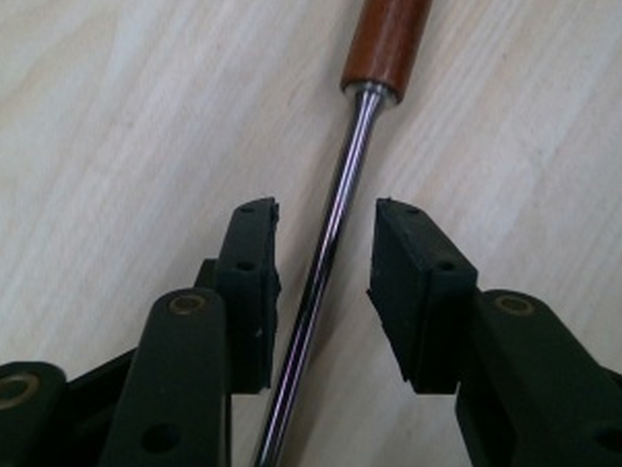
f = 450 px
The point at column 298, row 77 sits 0.131 meters from the camera.
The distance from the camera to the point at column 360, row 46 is 0.104 meters.
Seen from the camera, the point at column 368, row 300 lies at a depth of 0.127 meters.
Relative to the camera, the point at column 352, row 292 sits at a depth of 0.127 meters.
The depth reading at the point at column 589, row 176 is 0.132 meters.
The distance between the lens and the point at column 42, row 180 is 0.127 meters.
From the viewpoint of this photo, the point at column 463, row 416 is 0.077 meters away.
